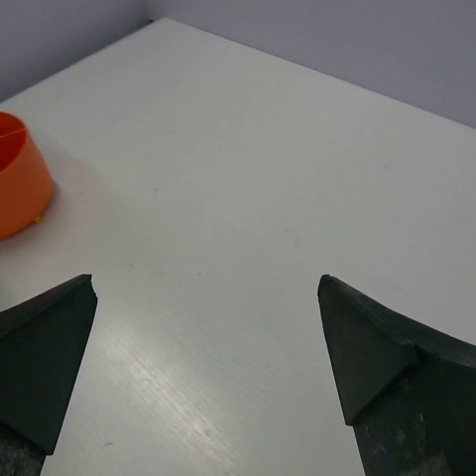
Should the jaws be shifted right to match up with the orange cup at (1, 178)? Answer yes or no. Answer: no
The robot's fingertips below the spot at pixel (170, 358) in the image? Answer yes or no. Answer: no
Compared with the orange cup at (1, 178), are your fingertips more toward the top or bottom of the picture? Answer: bottom
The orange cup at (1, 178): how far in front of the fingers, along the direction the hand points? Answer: 21.9 centimetres
